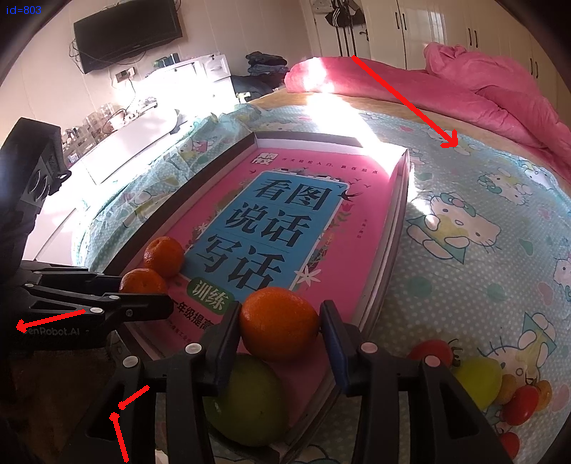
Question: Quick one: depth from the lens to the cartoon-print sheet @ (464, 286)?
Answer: 12.9 cm

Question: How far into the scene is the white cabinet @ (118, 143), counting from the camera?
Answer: 77.6 cm

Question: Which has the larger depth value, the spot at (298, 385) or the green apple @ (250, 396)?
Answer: the spot at (298, 385)

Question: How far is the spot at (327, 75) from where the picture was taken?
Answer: 55.9 cm

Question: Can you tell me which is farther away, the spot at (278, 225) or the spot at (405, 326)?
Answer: the spot at (278, 225)

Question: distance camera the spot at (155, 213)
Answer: 20.8 cm

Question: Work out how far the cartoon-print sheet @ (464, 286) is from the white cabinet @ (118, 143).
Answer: 130.4 cm

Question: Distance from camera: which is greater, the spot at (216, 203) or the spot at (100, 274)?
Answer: the spot at (216, 203)

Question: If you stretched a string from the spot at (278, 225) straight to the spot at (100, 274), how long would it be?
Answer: 16.3 cm

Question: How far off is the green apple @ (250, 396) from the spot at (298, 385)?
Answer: 4.0 cm

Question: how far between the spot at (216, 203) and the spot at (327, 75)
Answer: 66.7 cm

